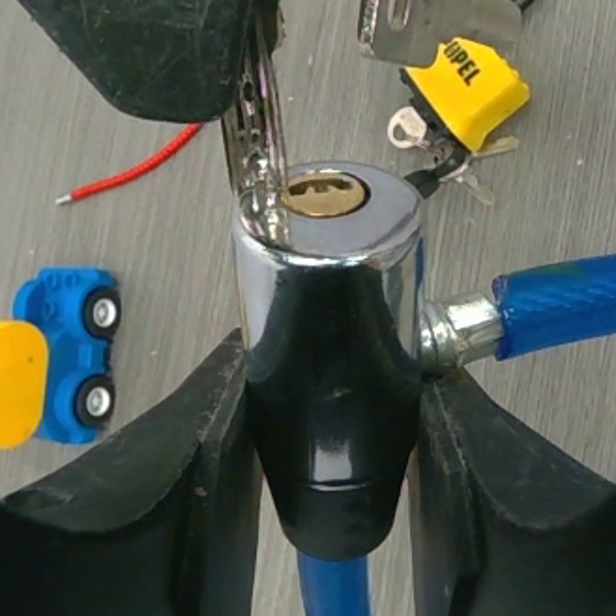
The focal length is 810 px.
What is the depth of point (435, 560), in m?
0.09
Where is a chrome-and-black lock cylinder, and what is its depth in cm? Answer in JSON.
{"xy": [332, 285], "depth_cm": 9.3}
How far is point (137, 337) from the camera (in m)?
0.44
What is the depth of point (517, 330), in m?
0.12
